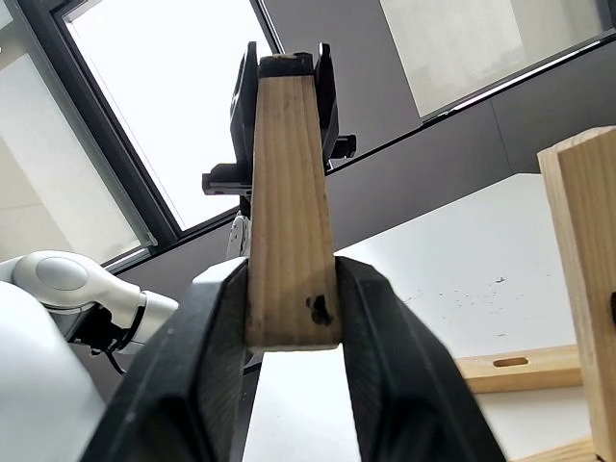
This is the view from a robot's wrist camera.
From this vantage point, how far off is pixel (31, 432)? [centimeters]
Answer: 25.8 cm
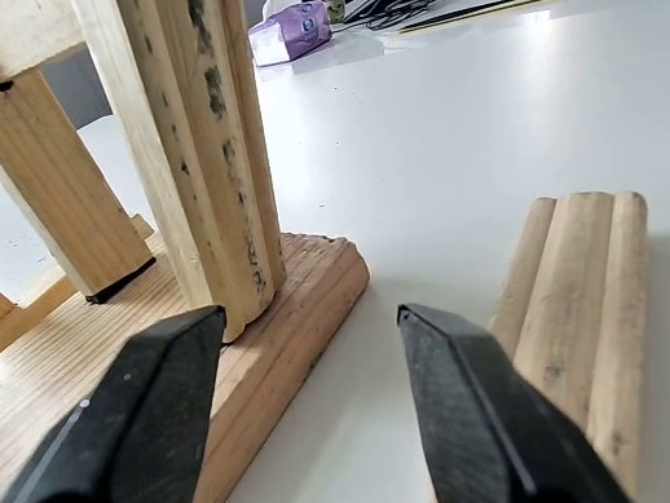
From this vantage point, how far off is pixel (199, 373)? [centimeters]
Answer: 8.2 cm
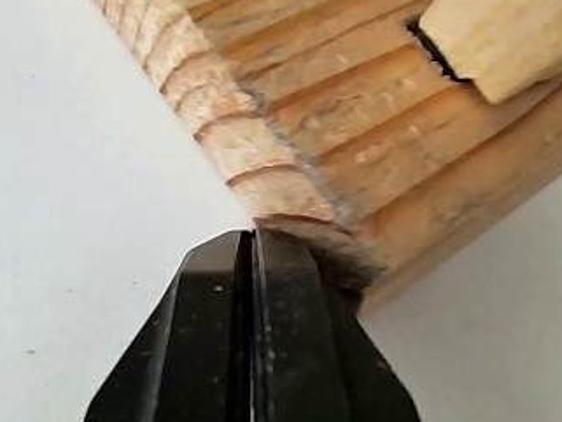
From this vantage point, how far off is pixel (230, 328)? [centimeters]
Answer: 6.7 cm
